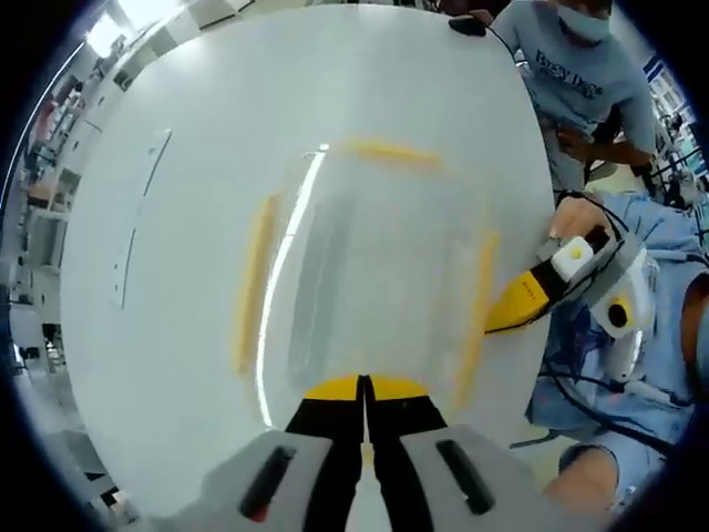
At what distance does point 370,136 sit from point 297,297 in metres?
0.18

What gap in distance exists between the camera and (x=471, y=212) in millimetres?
207

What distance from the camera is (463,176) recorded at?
0.21 m

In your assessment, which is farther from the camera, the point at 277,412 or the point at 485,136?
the point at 485,136

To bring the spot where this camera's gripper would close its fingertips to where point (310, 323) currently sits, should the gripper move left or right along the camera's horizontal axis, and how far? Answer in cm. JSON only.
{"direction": "left", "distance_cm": 4.2}

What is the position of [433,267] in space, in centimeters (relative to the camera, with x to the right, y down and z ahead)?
(6.5, 0.3, 20.3)

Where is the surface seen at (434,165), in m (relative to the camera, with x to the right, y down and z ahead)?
(0.075, -0.100, 0.214)

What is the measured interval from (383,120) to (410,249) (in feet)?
0.49

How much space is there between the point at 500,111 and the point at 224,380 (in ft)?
1.54

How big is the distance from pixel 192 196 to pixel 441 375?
0.34m

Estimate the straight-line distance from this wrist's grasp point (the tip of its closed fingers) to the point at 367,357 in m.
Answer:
0.08

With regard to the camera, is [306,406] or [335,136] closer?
[306,406]

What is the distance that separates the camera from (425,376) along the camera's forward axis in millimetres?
191

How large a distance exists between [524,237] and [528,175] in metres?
0.08

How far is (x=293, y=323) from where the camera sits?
7.95 inches

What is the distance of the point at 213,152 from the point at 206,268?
0.15 m

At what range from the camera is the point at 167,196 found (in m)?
0.23

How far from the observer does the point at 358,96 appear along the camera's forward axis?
0.23m

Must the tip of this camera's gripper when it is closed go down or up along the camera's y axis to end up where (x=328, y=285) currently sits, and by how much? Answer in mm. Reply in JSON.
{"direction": "up", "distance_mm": 32}

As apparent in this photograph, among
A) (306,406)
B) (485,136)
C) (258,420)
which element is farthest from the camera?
(485,136)

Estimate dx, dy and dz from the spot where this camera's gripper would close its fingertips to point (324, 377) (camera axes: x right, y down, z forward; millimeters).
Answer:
(-31, 52, 71)

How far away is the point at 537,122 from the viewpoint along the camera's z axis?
8.71 inches

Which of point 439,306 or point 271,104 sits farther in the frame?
point 271,104

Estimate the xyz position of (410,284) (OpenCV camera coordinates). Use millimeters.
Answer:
(43, 17, 202)

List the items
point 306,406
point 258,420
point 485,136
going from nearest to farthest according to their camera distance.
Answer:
1. point 306,406
2. point 258,420
3. point 485,136

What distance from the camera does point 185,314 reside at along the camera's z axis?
0.21 metres

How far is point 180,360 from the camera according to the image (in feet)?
0.66
